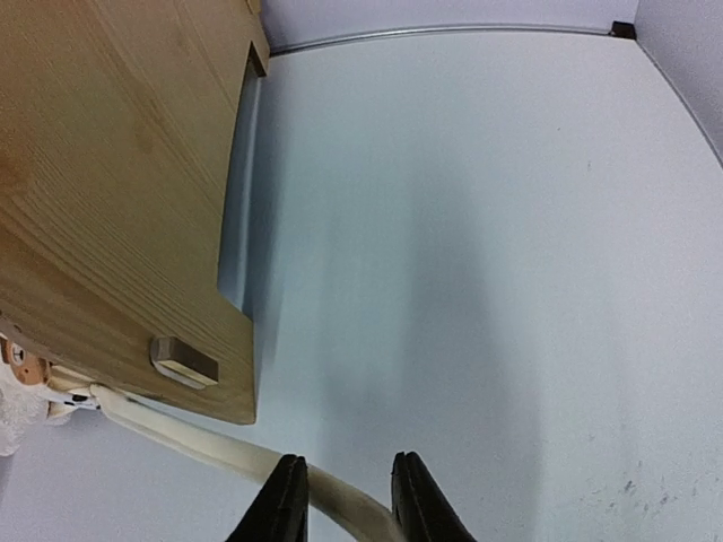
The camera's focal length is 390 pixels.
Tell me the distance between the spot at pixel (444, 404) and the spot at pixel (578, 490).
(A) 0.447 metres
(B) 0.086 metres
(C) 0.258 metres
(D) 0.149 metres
(B)
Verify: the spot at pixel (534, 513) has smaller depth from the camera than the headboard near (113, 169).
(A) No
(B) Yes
(A)
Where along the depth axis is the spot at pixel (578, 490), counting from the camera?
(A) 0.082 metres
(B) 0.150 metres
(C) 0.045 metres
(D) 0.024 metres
(B)
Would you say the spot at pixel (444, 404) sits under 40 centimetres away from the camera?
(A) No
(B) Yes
(B)
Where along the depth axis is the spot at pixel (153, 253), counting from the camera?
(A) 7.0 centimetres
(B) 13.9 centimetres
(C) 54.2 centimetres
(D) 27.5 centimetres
(B)
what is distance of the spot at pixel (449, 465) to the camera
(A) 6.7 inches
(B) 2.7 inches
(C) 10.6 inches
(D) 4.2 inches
(A)
